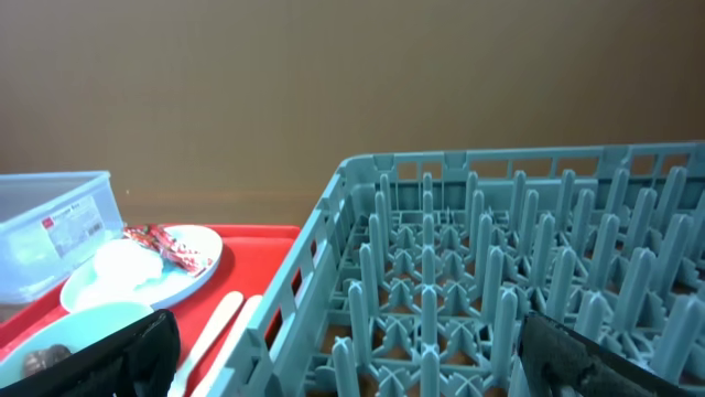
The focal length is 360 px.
> How far off is pixel x=205, y=82 from the plate located at x=181, y=286? Measure in cm. Round it.
37cm
> Checking: how far is the plate located at x=181, y=286 from my camera right now? Measure in cm. Round it.
42cm
> How far from the camera would you say pixel x=441, y=343 is? Measure in cm. Round it.
31cm
> Find the depth of pixel x=136, y=185. Measure in cm. Round it.
75cm
> Of the two, pixel x=39, y=267 and pixel x=32, y=182, which is closest to the camera?
pixel x=39, y=267
> distance camera pixel x=205, y=82
Measure in cm. Round it.
62cm
> Looking at this photo, what's the depth of pixel x=411, y=114? Measure in cm. Round it.
58cm
> what depth is pixel x=46, y=199 at
Measure in cm. Round it.
58cm
